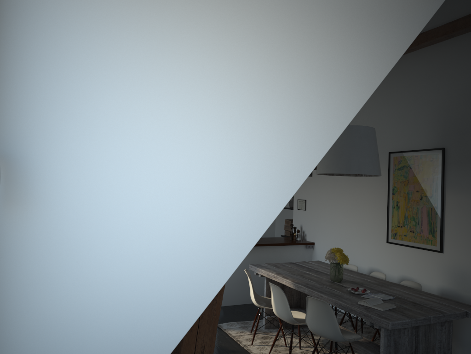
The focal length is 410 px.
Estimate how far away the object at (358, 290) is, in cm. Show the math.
Opposite edges: (349, 290), (368, 291)
Real size ≈ 18.4 cm
Size in pixels = √((368 − 349)² + (291 − 290)²) = 19 px
Distance from the camera = focal length × real size ÷ size in pixels = 410 × 18.4 ÷ 19 = 397.1 cm
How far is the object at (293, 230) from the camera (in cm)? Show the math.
Opposite edges: (291, 223), (291, 240)
Real size ≈ 29.3 cm
Size in pixels = 240 − 223 = 17 px
Distance from the camera = focal length × real size ÷ size in pixels = 410 × 29.3 ÷ 17 = 706.6 cm
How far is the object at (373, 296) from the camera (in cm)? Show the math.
Opposite edges: (362, 296), (384, 298)
Real size ≈ 21.1 cm
Size in pixels = √((384 − 362)² + (298 − 296)²) = 22 px
Distance from the camera = focal length × real size ÷ size in pixels = 410 × 21.1 ÷ 22 = 393.2 cm
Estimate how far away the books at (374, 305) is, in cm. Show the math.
Opposite edges: (358, 302), (396, 307)
Real size ≈ 33.5 cm
Size in pixels = √((396 − 358)² + (307 − 302)²) = 38 px
Distance from the camera = focal length × real size ÷ size in pixels = 410 × 33.5 ÷ 38 = 361.4 cm
